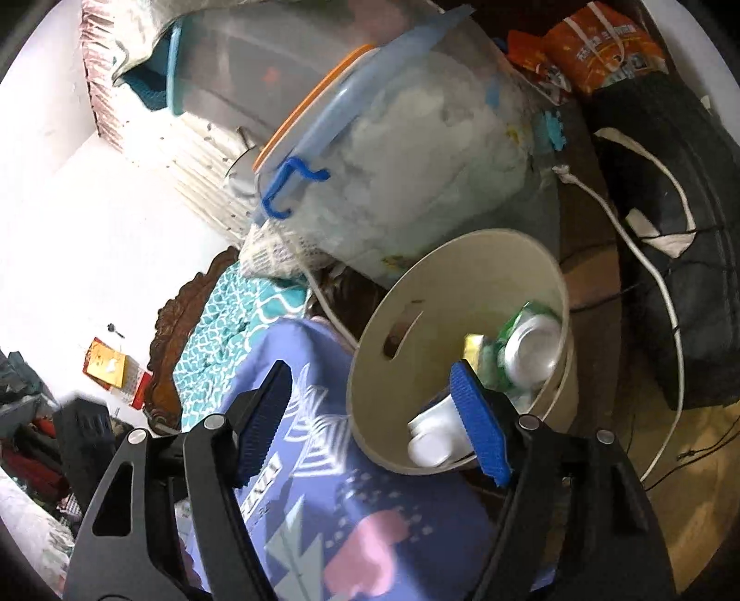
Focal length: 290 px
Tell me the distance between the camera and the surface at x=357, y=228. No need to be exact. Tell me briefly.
The depth of the surface at x=357, y=228 is 437 mm.
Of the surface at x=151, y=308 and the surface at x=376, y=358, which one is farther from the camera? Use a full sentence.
Between the surface at x=376, y=358 and the surface at x=151, y=308, the one lying at greater depth is the surface at x=151, y=308.
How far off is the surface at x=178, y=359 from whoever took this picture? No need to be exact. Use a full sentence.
Along the camera's viewing axis, the surface at x=178, y=359 is 1961 mm out.
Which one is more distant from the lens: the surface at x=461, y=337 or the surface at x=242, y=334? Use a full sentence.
From the camera's viewpoint, the farther of the surface at x=461, y=337 and the surface at x=242, y=334 is the surface at x=242, y=334.
